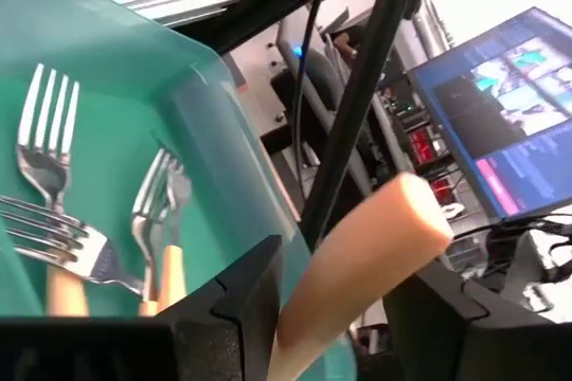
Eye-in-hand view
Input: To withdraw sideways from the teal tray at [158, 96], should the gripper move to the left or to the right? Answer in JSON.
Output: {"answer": "right"}
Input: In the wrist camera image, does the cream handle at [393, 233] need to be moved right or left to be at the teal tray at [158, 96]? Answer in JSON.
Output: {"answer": "left"}
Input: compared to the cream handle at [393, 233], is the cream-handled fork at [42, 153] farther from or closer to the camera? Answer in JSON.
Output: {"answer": "farther"}
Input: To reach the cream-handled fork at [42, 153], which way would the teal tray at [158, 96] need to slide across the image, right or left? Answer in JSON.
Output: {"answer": "left"}
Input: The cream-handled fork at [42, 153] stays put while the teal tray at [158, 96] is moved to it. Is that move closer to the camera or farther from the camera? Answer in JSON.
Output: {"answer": "closer"}
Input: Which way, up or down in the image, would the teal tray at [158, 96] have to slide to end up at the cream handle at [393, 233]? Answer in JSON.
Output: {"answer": "down"}
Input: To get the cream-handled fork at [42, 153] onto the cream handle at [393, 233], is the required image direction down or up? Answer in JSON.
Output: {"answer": "down"}
